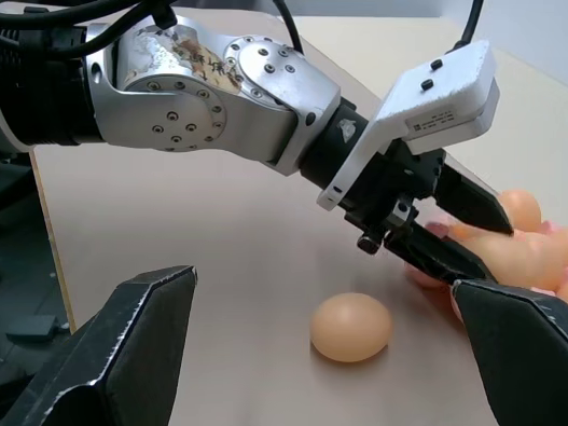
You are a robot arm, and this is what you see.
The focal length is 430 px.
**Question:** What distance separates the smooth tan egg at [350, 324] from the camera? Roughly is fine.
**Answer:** I'd say 9 inches.

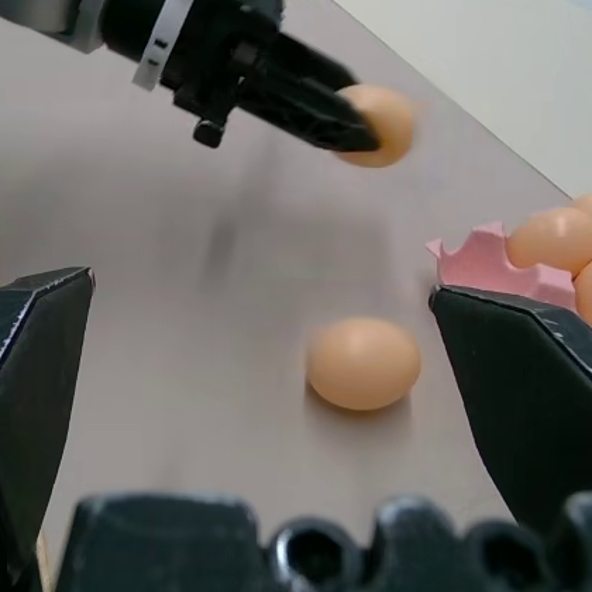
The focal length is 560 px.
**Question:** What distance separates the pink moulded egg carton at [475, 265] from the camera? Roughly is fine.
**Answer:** I'd say 12 inches.

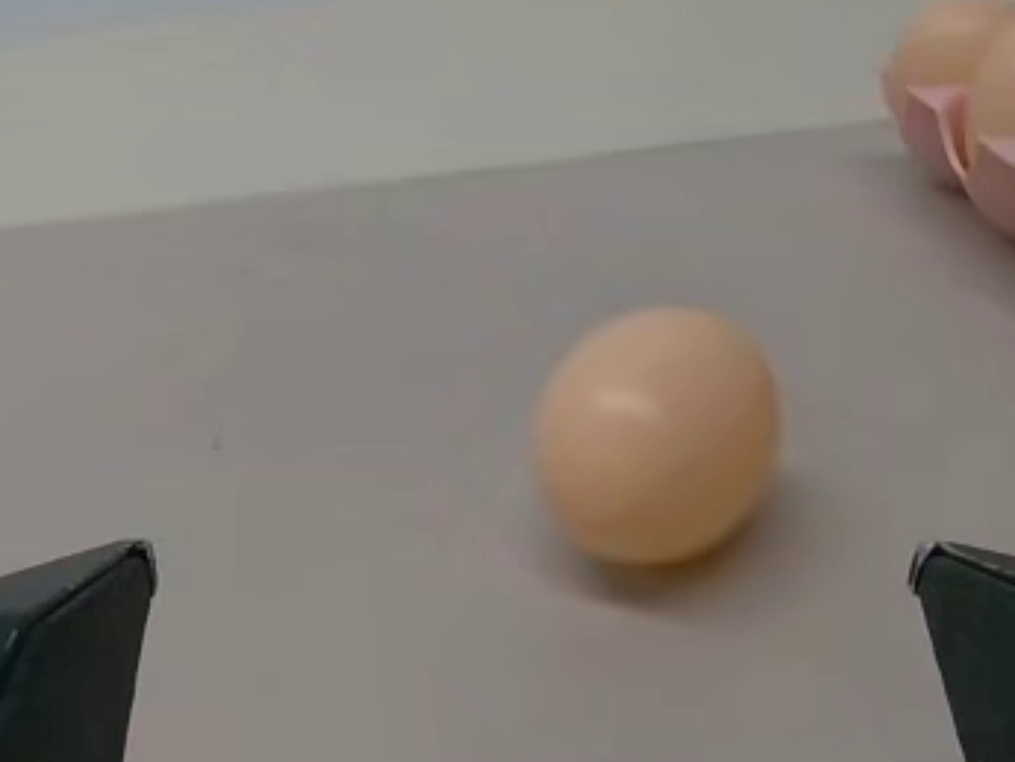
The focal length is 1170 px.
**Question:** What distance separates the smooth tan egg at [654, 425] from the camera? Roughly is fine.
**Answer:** I'd say 7 inches.

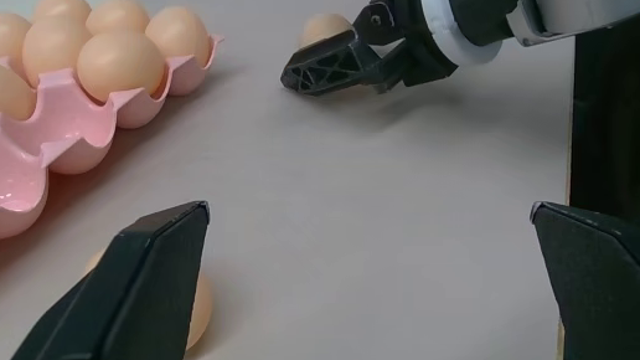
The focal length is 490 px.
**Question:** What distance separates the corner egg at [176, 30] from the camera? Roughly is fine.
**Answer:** I'd say 11 inches.

